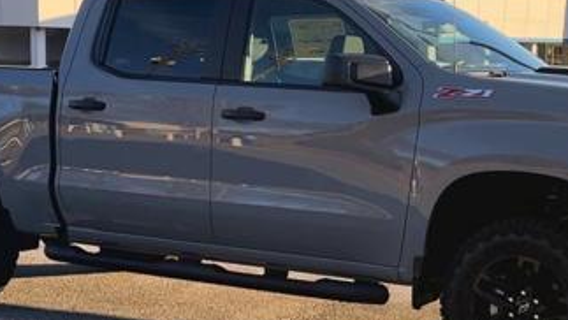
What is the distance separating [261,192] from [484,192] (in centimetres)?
122

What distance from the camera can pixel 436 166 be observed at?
5.28 meters

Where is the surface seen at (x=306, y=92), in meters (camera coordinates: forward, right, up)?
(5.70, 0.12, 0.36)

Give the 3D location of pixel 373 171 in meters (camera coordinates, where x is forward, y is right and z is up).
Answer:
(5.46, 0.46, -0.06)

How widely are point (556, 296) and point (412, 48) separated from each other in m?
1.46

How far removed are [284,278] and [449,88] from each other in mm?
1488

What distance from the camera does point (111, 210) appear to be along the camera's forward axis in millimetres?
6369

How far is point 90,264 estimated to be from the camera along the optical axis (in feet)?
21.2

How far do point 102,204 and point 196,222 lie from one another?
0.68 meters

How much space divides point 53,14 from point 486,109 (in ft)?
142

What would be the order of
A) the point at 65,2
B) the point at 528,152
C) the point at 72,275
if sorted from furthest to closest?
1. the point at 65,2
2. the point at 72,275
3. the point at 528,152

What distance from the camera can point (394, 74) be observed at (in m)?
5.45

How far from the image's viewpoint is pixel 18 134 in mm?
6690

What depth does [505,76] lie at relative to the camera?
5.49 metres

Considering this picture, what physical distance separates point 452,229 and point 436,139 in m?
0.56

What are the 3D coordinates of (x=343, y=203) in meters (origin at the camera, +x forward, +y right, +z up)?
(5.56, 0.31, -0.23)

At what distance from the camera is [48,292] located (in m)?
7.68

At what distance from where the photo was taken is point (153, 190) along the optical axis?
6.19 metres

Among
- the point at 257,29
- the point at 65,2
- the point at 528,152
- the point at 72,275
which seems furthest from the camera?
the point at 65,2

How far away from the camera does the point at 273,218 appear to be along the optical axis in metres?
5.78

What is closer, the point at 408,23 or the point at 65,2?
the point at 408,23

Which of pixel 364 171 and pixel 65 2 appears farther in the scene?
pixel 65 2

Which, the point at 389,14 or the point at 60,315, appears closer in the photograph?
the point at 389,14
